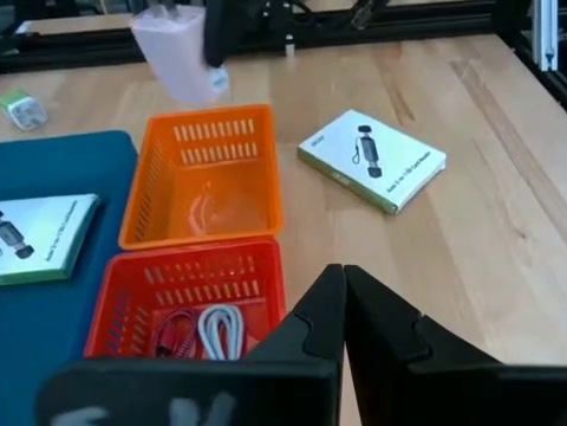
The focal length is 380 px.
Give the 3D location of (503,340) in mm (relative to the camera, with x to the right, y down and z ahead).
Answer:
(149, 86, 250)

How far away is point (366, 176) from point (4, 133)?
1.366 feet

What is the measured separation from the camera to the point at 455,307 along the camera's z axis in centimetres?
26.9

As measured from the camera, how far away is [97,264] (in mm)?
313

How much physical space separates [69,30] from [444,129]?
0.57m

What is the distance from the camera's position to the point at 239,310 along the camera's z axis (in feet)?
0.89

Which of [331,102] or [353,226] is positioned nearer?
[353,226]

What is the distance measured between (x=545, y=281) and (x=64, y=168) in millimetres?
406

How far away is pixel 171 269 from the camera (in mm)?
261

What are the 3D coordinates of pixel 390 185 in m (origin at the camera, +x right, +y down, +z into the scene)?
(0.094, -0.024, 0.333)

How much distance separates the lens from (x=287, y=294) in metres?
0.29

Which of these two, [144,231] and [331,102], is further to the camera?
[331,102]

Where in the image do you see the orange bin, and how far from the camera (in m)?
(203, 178), 0.377 m

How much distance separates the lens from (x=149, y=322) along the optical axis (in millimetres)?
274

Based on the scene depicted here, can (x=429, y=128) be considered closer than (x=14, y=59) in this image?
Yes

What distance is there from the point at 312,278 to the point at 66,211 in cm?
22.1

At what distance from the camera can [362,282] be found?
0.09 meters

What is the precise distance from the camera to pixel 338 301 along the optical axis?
0.262 feet
